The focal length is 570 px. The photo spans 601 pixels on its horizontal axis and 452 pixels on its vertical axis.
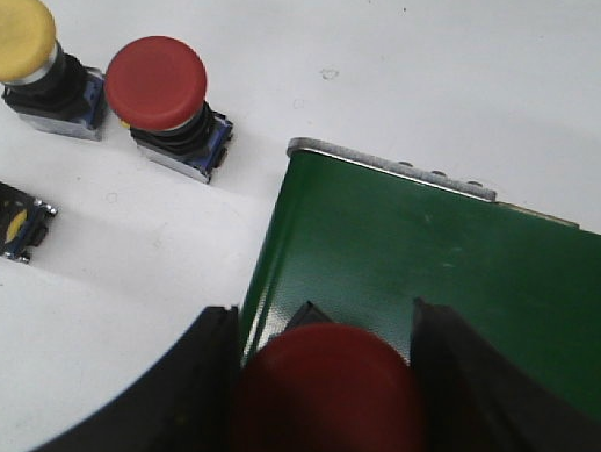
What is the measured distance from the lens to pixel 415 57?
302mm

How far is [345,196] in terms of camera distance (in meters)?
0.21

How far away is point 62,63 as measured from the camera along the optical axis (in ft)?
0.80

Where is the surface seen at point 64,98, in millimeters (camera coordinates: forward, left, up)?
(259, 105, 57)

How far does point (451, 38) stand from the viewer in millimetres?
304

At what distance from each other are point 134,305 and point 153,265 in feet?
0.07

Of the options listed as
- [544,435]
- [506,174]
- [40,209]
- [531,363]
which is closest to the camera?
[544,435]

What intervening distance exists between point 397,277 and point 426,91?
0.431 ft

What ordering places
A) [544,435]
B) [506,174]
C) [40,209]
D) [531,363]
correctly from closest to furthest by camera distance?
1. [544,435]
2. [531,363]
3. [40,209]
4. [506,174]

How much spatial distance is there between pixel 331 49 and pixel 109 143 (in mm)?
125

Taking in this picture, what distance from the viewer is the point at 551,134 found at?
292 mm

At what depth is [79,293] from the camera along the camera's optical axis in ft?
0.91

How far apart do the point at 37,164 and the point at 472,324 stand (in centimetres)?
22.1

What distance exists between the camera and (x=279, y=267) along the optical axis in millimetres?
208

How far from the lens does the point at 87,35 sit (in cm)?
30.5

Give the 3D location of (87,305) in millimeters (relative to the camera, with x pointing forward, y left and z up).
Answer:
(275, 100, -37)

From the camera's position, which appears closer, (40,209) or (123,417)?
(123,417)

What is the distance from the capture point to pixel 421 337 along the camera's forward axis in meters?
0.12

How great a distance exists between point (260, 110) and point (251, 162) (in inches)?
1.11

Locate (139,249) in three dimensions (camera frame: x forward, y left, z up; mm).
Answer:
(280, 78, -11)

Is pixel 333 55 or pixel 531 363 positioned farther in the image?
pixel 333 55

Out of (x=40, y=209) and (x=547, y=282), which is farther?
(x=40, y=209)

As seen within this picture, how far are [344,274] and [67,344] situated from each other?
144mm
